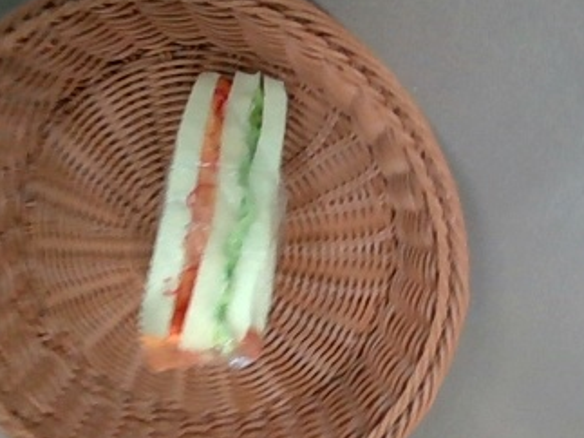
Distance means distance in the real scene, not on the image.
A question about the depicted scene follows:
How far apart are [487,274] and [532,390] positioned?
0.076 meters

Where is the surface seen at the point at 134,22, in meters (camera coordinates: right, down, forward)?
(-0.078, -0.098, 0.352)

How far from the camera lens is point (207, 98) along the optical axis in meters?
0.349

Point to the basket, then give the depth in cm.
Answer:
[18, 281], 42.1 cm

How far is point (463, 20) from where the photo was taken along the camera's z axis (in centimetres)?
35.4

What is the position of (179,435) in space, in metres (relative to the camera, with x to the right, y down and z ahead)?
(-0.065, 0.126, 0.424)

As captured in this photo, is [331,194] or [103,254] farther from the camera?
[103,254]

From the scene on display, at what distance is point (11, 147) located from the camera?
0.394 metres

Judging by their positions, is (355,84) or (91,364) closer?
(355,84)

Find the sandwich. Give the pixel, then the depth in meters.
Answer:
(217, 227), 0.306 meters

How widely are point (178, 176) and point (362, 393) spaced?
6.30 inches

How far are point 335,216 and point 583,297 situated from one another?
146 millimetres

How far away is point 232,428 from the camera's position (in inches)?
16.69

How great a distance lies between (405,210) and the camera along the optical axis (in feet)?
1.173

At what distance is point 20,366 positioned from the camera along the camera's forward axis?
416 millimetres

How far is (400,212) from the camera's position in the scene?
0.367 meters

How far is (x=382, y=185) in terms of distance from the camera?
373 mm

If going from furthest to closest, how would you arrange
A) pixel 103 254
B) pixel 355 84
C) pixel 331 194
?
pixel 103 254
pixel 331 194
pixel 355 84

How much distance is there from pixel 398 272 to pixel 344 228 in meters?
0.039
